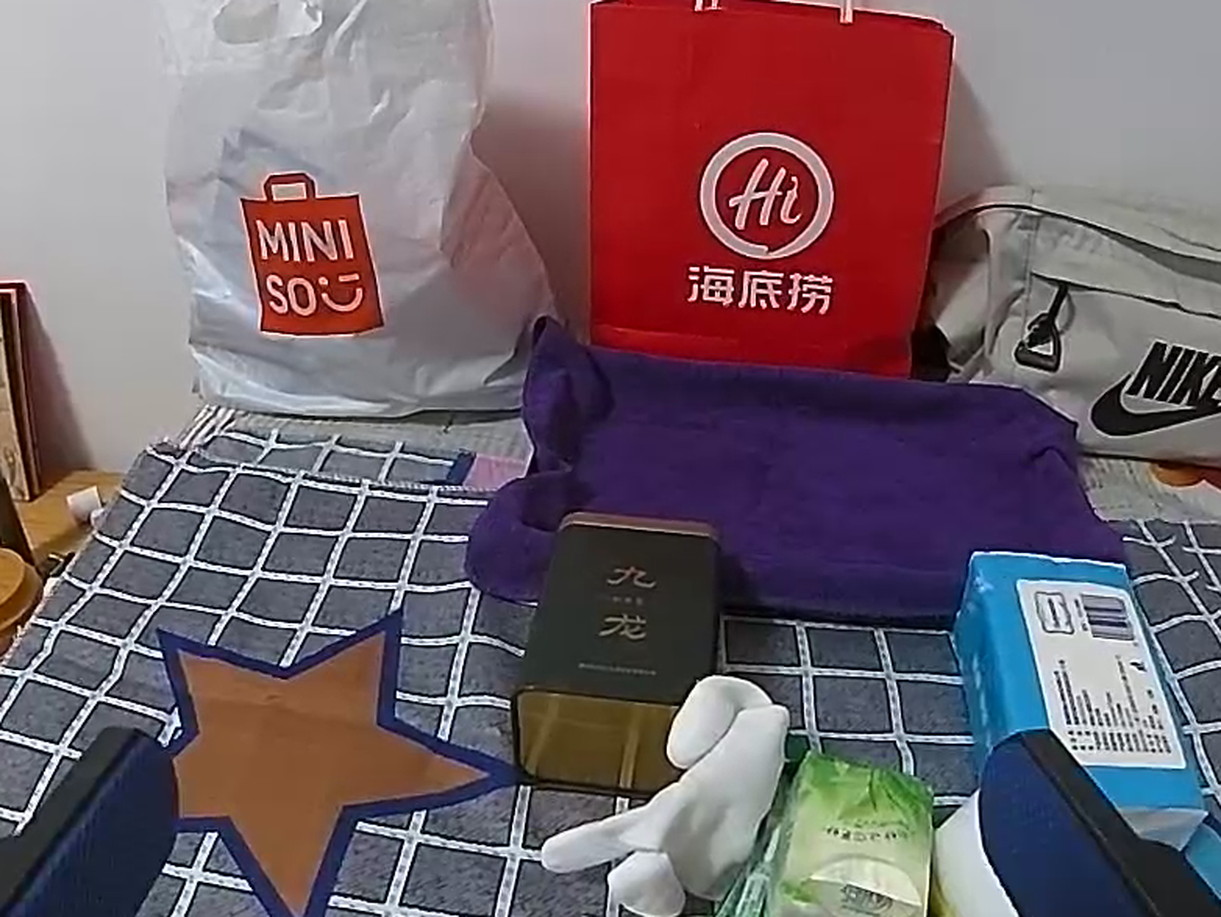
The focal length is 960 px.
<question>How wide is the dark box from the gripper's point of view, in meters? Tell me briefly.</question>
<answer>Looks like 0.075 meters.</answer>
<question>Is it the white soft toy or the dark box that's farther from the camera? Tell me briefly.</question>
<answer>Probably the dark box.</answer>
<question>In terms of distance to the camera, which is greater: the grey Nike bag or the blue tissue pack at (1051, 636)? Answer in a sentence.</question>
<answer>The grey Nike bag is the more distant one.</answer>
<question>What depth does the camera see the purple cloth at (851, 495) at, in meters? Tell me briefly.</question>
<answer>Roughly 0.574 meters from the viewpoint.</answer>
